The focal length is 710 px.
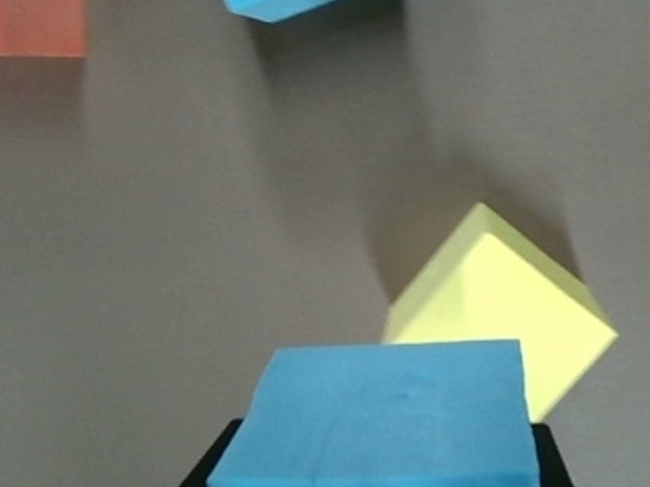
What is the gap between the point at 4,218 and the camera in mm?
333

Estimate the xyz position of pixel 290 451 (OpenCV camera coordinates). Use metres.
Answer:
(-0.006, 0.038, 0.135)

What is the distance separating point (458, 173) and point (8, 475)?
10.13 inches

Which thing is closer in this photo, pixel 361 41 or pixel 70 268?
pixel 361 41

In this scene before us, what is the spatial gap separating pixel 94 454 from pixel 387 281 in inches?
6.43

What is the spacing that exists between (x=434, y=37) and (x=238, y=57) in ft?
0.268

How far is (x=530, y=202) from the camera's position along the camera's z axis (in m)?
0.295

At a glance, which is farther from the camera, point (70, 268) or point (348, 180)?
point (70, 268)

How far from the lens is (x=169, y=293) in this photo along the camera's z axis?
330 millimetres

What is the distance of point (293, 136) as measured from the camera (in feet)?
0.998

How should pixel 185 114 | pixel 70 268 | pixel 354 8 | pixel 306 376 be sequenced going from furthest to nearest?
pixel 70 268 → pixel 185 114 → pixel 354 8 → pixel 306 376

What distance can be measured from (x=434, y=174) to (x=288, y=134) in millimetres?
64

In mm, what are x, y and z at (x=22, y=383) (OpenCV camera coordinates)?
(-137, 64, 352)

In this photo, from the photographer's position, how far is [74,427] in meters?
0.354

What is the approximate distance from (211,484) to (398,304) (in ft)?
0.595

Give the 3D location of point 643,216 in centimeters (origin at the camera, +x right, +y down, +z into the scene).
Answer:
(13.6, -1.1, 28.8)

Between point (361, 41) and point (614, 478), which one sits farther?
point (614, 478)

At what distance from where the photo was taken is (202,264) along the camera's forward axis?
32.4cm

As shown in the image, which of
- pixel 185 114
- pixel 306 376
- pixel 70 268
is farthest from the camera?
pixel 70 268

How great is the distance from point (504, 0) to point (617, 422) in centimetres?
19.4

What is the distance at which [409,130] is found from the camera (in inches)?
11.64

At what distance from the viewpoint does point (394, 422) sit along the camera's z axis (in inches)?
5.46

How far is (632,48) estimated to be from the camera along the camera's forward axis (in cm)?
27.3
